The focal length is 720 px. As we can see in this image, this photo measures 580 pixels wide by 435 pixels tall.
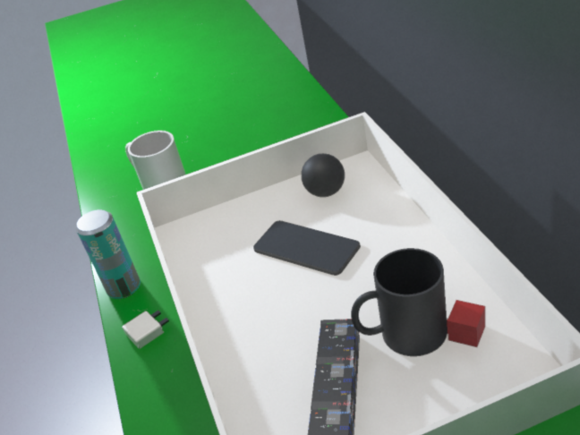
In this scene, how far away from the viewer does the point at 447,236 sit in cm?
103.6

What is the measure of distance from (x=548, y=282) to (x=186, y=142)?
0.719 meters

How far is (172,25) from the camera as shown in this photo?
1855 millimetres

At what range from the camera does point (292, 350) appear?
0.932m

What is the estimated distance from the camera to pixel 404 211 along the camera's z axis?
1.108m

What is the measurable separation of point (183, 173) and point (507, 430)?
0.716m

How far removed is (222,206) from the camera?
1205 mm

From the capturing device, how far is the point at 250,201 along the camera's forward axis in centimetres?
120.0

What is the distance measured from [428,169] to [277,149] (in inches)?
22.77

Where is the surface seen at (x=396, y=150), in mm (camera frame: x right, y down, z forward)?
(165, -104, 1117)

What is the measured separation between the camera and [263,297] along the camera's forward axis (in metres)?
1.018

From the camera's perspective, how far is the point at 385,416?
0.828 m

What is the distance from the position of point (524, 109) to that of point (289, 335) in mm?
541

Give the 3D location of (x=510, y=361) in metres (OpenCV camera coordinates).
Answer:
(0.264, 0.172, 0.856)

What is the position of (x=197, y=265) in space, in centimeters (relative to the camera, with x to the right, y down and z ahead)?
(-14.1, 7.3, 109.8)

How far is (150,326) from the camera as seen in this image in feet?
3.260
